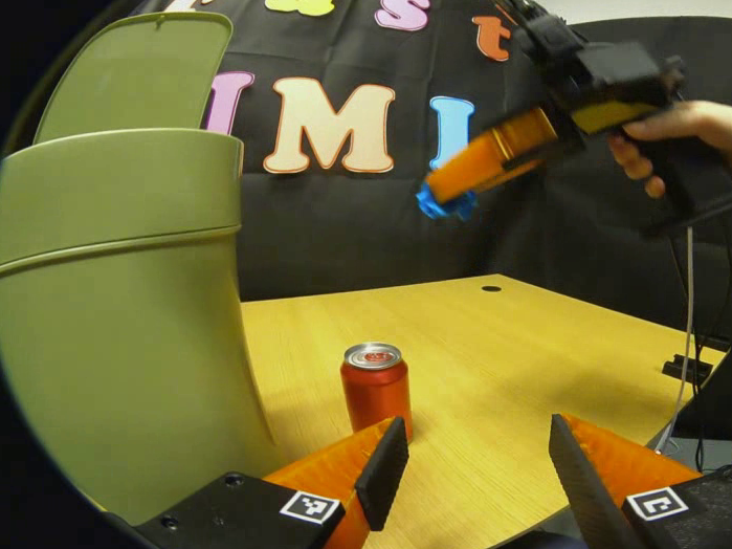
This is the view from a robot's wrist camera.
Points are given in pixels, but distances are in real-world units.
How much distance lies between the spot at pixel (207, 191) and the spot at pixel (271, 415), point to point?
289 mm
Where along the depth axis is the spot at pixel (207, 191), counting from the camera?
128 mm
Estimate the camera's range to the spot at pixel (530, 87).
901 mm
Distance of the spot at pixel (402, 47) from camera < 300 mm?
no
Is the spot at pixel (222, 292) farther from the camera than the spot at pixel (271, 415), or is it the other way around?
the spot at pixel (271, 415)
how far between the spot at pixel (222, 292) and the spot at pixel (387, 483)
113 mm
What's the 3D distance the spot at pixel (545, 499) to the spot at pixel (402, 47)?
1121 mm
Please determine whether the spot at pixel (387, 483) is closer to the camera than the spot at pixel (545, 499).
yes
